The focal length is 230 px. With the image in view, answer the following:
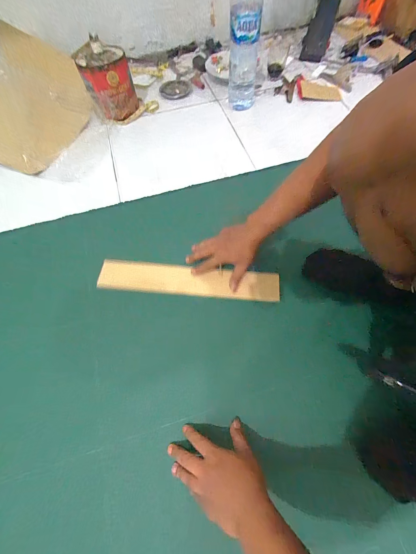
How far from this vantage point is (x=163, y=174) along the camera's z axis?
3.360ft

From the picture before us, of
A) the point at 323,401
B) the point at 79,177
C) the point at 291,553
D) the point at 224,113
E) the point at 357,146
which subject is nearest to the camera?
the point at 291,553

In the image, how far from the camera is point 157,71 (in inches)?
35.60

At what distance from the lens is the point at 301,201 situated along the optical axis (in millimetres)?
396

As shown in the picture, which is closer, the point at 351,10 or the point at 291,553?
the point at 291,553

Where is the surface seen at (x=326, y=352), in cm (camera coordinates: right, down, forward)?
(24.0, 15.3, 47.4)

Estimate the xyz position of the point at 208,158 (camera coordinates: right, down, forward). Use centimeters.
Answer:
(0.1, -51.2, 100.6)

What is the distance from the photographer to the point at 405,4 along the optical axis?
2.980 feet

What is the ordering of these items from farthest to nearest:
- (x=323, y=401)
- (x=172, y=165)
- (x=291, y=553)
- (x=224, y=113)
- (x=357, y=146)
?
(x=172, y=165), (x=224, y=113), (x=323, y=401), (x=357, y=146), (x=291, y=553)

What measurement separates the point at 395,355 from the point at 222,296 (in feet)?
1.105

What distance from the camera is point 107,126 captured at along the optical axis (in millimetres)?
776

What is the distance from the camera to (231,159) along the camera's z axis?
1.003 m

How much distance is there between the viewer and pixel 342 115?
2.807 feet

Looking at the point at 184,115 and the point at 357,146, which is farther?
the point at 184,115

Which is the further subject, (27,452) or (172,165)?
(172,165)

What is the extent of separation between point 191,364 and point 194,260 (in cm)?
31.1

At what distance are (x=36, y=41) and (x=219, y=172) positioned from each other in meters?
0.716

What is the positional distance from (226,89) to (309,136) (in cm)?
35.6

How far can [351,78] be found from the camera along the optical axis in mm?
858

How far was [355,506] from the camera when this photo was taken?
36.5 centimetres

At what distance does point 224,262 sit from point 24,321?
0.496 metres

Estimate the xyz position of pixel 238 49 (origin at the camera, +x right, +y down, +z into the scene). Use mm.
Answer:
(86, -639, 654)

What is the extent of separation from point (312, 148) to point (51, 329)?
107.9 centimetres
